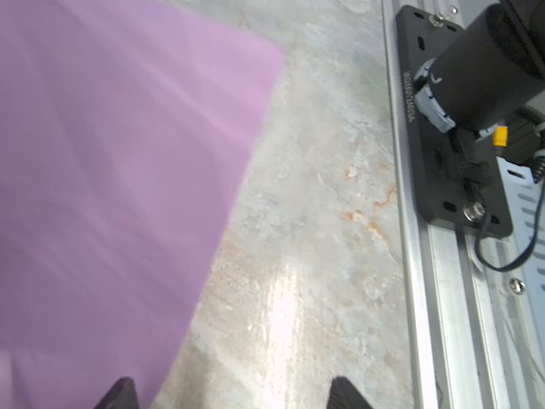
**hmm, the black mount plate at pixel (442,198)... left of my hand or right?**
Right, that's it.

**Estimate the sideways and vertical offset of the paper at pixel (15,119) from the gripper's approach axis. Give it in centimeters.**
Go 12 centimeters left and 5 centimeters up.

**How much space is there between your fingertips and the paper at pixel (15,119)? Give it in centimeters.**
Close to 17 centimeters.

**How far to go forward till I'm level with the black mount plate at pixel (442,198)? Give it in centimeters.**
Approx. 14 centimeters.

